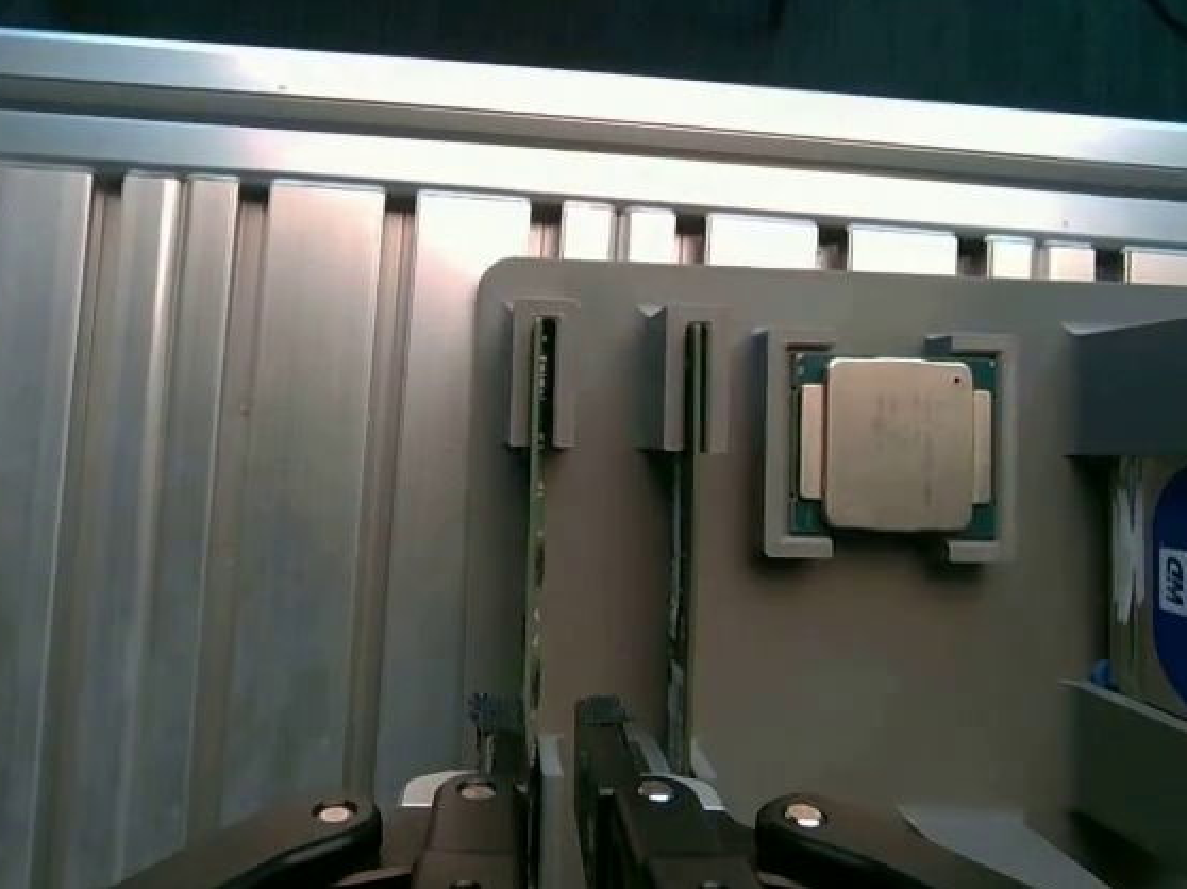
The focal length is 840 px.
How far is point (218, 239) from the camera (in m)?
0.23
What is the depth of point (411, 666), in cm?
22.0
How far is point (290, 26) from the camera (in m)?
1.08
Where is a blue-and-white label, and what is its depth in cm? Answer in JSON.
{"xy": [1173, 524], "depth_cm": 19.8}
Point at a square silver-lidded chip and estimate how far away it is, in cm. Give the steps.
Position in the image: (898, 413)
Edge pixels: (899, 360), (899, 530)
Span in pixels = 530 - 360 = 170 px
Actual span ≈ 4.2 cm
Distance = focal length × actual span / span in pixels = 840 × 4.2 / 170 = 20.8 cm
